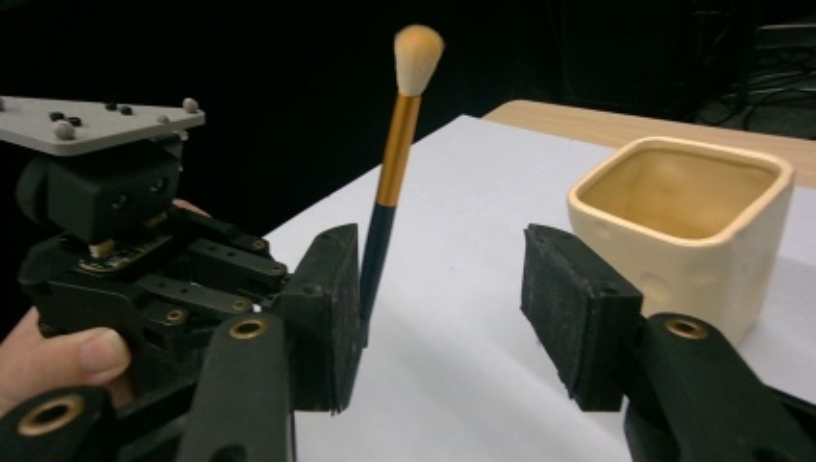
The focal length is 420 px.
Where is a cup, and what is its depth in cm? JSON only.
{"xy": [678, 206], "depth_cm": 25.8}
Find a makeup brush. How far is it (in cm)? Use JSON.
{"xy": [418, 41], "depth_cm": 10.6}
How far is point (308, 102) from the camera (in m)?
1.23
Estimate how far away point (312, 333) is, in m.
0.07
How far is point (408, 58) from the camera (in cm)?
10.7
